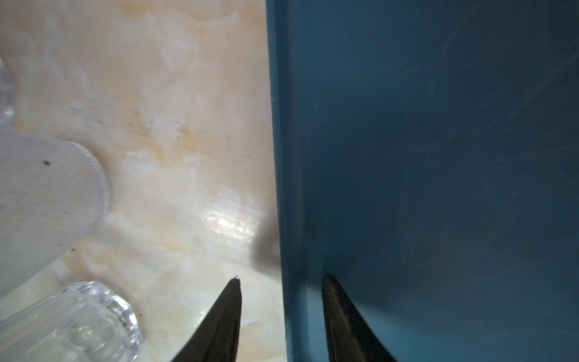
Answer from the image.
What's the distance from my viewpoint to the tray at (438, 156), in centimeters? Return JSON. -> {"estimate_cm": 7.9}
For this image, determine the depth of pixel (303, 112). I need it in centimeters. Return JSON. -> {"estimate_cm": 8.5}
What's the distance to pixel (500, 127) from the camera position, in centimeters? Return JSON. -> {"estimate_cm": 7.3}
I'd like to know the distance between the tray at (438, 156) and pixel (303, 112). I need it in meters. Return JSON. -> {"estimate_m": 0.056}
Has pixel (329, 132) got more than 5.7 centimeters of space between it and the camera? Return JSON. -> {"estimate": true}
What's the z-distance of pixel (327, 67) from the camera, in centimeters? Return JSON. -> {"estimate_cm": 8.0}
